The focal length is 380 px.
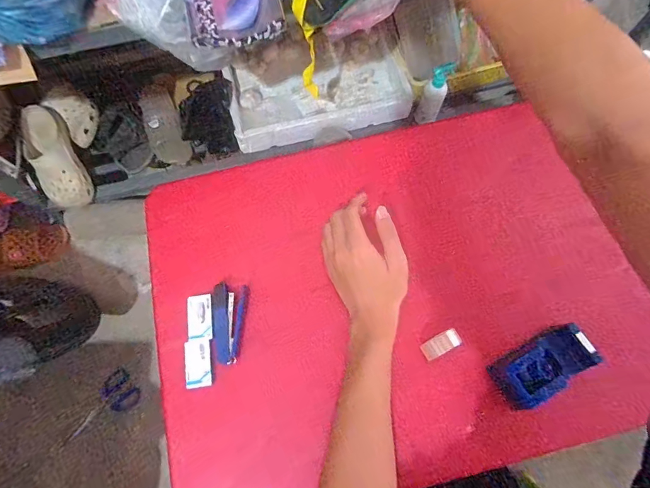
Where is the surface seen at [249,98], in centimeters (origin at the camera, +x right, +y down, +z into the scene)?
(-19.3, -37.4, 97.1)

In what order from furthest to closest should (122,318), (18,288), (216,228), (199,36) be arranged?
1. (122,318)
2. (18,288)
3. (216,228)
4. (199,36)

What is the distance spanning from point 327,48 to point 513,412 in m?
0.938

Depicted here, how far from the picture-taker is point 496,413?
43.5 centimetres

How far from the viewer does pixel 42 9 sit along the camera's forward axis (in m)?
0.496

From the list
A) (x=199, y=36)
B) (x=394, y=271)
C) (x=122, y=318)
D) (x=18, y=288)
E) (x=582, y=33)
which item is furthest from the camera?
(x=122, y=318)

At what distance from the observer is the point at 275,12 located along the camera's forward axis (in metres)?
0.509

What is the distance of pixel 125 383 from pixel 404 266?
0.873 meters

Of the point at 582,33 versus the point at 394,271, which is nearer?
the point at 582,33

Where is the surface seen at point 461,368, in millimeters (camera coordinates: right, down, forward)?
(165, 151, 458)

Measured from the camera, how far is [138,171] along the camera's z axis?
39.98 inches

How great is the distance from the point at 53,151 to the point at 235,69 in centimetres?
48.8

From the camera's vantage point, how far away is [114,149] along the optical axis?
98.3 cm

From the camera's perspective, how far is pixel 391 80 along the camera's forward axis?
98.0 cm

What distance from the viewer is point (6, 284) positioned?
2.814 ft

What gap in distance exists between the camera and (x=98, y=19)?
0.529m

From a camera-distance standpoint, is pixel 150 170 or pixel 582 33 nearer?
pixel 582 33

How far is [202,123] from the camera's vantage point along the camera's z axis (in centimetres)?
93.7

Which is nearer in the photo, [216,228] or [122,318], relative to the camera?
[216,228]

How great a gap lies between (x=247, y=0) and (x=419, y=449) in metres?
0.605

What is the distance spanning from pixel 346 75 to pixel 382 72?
0.314 ft

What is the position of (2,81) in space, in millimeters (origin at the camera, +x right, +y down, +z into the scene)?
(-449, -227, 527)

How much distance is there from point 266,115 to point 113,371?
0.759 m
